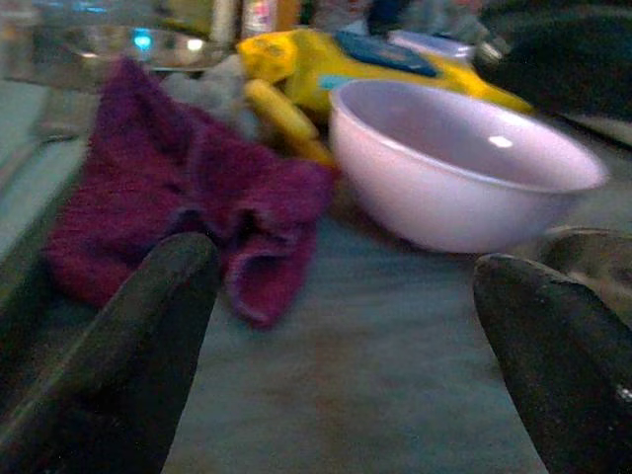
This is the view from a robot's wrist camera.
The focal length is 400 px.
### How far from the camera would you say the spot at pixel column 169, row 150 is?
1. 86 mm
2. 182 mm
2. 182 mm

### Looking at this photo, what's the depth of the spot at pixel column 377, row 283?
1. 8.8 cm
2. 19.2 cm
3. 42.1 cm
2. 19.2 cm

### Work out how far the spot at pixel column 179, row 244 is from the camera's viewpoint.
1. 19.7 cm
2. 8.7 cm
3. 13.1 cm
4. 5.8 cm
2. 8.7 cm

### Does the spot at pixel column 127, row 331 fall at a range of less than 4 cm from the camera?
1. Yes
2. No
2. No

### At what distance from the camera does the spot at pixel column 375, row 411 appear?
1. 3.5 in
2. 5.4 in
2. 5.4 in

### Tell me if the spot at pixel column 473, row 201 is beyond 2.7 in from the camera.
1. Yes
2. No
1. Yes

